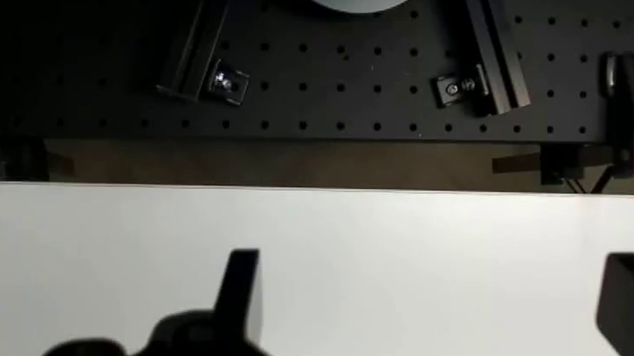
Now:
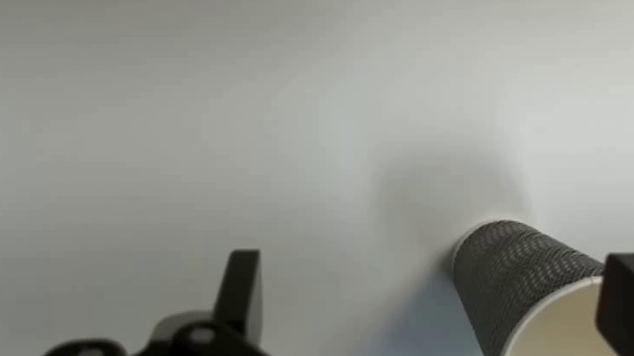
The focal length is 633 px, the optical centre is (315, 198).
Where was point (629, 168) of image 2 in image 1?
out of view
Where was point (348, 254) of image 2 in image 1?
out of view
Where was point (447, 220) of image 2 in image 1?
out of view
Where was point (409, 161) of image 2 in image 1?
out of view
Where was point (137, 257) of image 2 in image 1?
out of view
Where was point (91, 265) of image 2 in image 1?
out of view
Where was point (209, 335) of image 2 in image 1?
on the gripper
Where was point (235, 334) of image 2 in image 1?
on the gripper
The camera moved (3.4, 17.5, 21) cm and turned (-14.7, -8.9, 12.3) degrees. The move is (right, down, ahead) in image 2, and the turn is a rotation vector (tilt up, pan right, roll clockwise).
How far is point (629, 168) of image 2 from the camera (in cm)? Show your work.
Match in image 1: out of view, so can't triangulate
Depth by eye ~ 38.1 cm
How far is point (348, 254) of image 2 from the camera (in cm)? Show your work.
Match in image 1: out of view, so can't triangulate
Depth by eye ~ 38.6 cm
